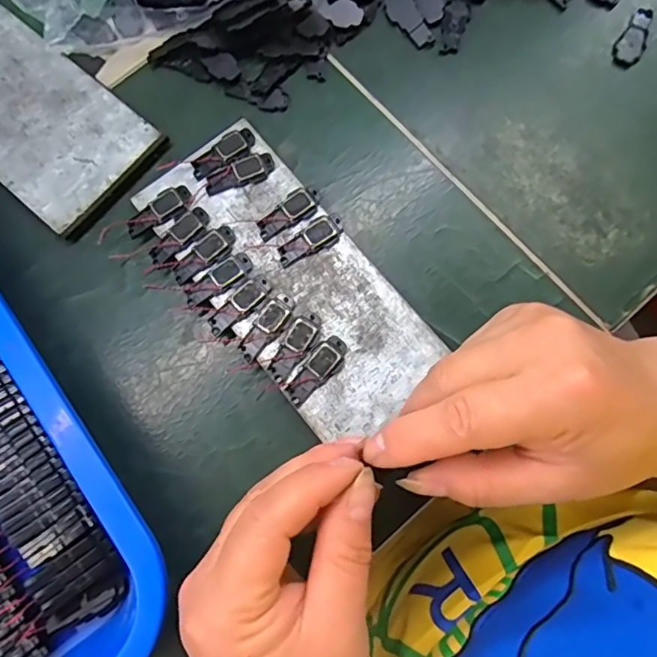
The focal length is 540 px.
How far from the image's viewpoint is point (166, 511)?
270mm

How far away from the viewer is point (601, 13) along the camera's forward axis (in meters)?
0.327

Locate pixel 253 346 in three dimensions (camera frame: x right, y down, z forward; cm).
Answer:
(-3.8, 0.9, 27.9)

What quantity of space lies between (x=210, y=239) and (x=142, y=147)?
0.070 metres

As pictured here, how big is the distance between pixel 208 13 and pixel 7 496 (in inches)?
11.23

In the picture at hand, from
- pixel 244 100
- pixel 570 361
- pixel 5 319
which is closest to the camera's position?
pixel 570 361

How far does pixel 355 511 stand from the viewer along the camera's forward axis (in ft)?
0.653

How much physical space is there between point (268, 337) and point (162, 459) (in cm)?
8.2

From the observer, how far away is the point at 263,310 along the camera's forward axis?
281 mm

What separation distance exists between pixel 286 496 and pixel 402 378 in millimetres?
106

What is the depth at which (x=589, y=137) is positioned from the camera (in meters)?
0.311

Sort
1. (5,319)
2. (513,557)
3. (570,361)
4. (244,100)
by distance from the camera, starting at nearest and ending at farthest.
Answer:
(570,361) → (5,319) → (513,557) → (244,100)

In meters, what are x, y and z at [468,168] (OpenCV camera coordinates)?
(0.079, -0.091, 0.308)

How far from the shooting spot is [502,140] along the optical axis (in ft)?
1.022

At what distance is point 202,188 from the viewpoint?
0.984 feet

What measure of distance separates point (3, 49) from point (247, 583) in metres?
0.335

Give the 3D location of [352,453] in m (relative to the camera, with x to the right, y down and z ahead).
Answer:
(0.009, 0.049, 0.215)

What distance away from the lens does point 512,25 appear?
1.074ft

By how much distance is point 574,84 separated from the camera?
0.321 meters

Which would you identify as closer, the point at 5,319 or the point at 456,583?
the point at 5,319

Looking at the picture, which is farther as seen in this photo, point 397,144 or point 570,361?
point 397,144

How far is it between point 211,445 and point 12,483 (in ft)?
0.307

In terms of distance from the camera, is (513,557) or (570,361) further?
(513,557)
